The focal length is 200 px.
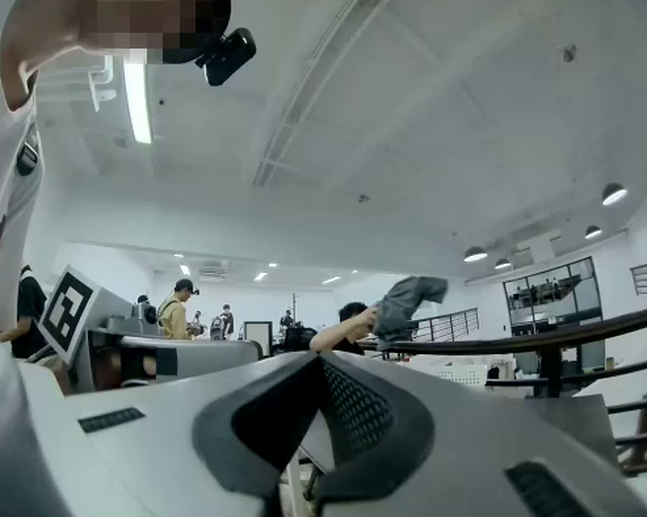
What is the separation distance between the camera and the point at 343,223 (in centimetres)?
381.1

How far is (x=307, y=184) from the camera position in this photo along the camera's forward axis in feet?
11.580

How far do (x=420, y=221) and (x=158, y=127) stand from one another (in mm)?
5494

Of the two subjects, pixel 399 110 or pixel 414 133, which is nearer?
pixel 399 110

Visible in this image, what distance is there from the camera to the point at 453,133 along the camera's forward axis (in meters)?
2.345

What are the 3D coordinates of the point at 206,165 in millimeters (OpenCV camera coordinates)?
(-1838, -1458, 2676)

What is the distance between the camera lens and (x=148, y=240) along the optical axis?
2.196 metres

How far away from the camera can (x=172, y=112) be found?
70.30 inches

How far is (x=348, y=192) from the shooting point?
3.711 meters

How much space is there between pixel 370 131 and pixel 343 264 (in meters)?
2.279

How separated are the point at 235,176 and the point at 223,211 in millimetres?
663

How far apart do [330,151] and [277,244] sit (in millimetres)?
1691

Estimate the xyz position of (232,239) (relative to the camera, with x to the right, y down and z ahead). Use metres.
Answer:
(-1.360, -0.285, 2.804)

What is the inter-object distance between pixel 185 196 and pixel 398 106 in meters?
3.285

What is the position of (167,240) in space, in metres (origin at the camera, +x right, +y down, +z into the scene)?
(-2.175, -0.245, 2.326)

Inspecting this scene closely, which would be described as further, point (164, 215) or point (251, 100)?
point (164, 215)

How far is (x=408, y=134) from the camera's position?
8.151 feet

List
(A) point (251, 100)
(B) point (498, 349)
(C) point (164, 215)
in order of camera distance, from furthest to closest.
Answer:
1. (C) point (164, 215)
2. (A) point (251, 100)
3. (B) point (498, 349)

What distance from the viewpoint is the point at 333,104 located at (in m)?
2.089

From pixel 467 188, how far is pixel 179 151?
5209 millimetres

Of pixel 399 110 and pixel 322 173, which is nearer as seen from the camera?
pixel 399 110

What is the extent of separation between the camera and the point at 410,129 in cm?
240.0

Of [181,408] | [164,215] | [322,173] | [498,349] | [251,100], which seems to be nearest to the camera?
[181,408]
